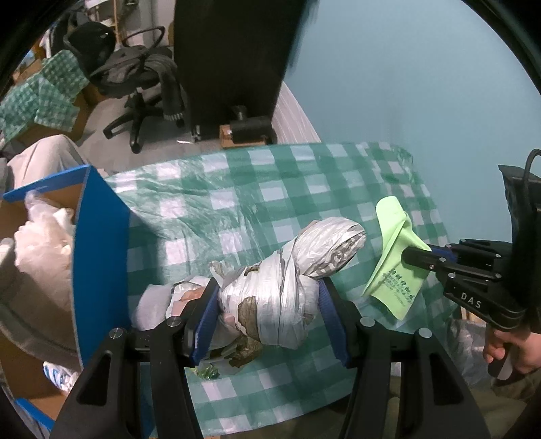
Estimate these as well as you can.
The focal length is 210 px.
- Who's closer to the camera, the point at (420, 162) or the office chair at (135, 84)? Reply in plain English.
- Comparing the point at (420, 162) and the office chair at (135, 84), the smaller distance from the camera belongs to the point at (420, 162).
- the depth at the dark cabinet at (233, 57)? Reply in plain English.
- The dark cabinet at (233, 57) has a depth from the camera of 648 mm.
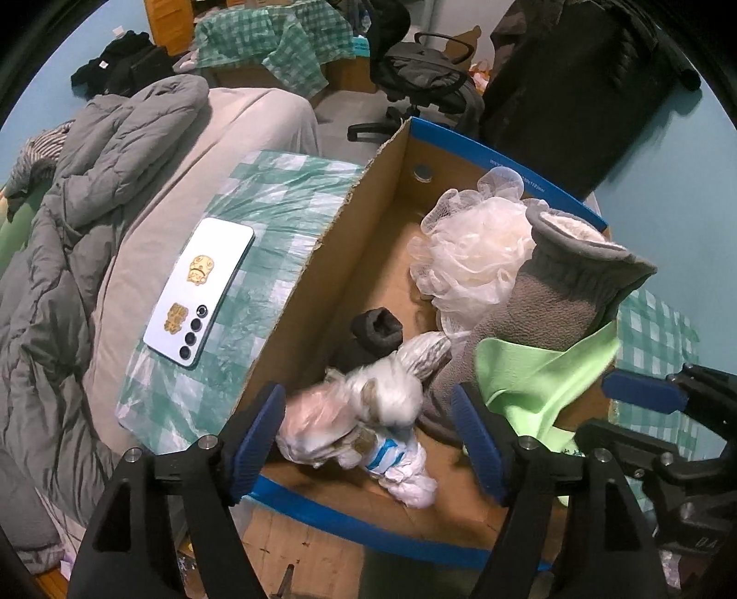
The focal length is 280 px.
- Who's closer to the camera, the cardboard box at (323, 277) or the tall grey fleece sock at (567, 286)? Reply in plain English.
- Comparing the cardboard box at (323, 277) and the tall grey fleece sock at (567, 286), the smaller distance from the camera belongs to the tall grey fleece sock.
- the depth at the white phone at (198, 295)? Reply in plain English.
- The white phone at (198, 295) has a depth from the camera of 249 mm.
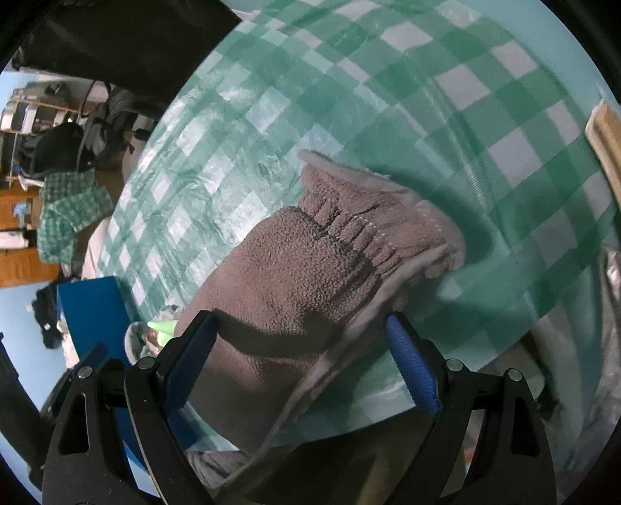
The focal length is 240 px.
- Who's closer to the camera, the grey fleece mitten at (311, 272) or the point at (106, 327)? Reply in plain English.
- Comparing the grey fleece mitten at (311, 272) and the point at (106, 327), the smaller distance from the camera belongs to the grey fleece mitten at (311, 272).
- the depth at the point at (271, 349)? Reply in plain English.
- The point at (271, 349) has a depth from the camera of 118 mm.
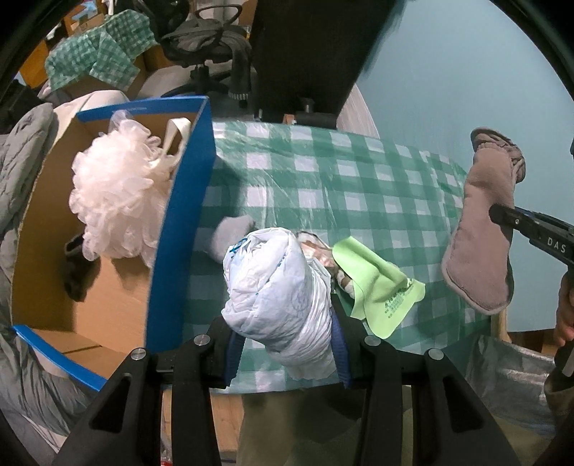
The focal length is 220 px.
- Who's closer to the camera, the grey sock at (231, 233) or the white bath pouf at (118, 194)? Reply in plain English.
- Comparing the grey sock at (231, 233) and the white bath pouf at (118, 194), the smaller distance from the camera belongs to the white bath pouf.
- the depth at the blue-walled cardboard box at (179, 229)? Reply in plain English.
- The blue-walled cardboard box at (179, 229) has a depth from the camera of 197 mm.
